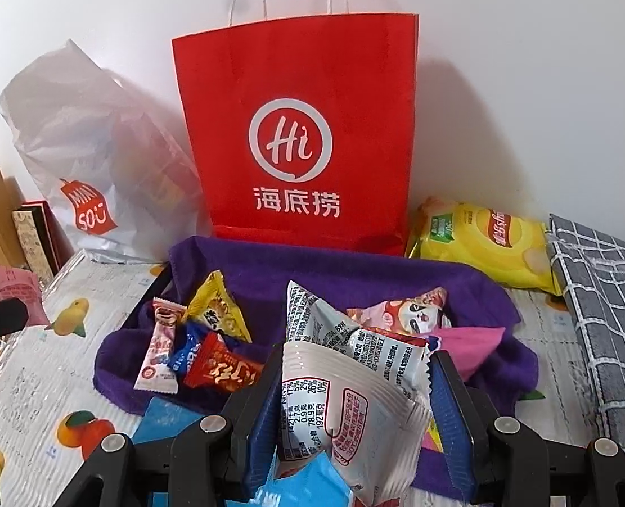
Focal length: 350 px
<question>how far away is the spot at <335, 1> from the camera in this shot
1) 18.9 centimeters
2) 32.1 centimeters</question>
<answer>2)</answer>
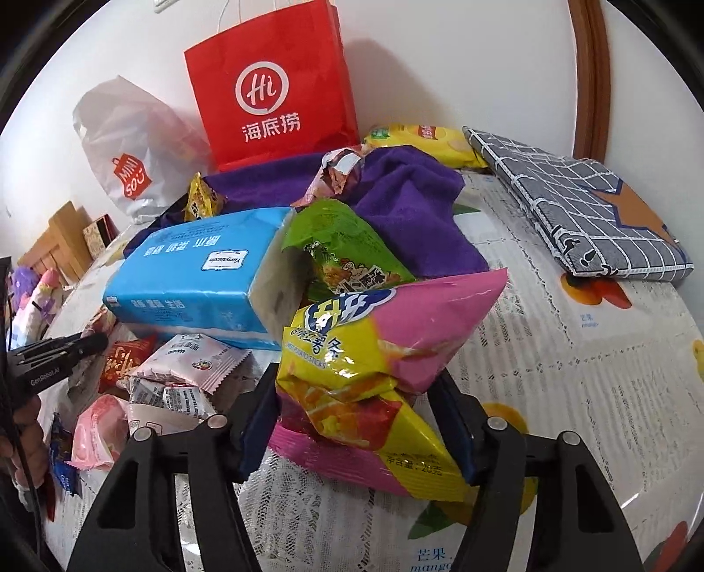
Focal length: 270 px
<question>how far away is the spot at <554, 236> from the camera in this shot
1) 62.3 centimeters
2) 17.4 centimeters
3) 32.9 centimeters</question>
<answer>2)</answer>
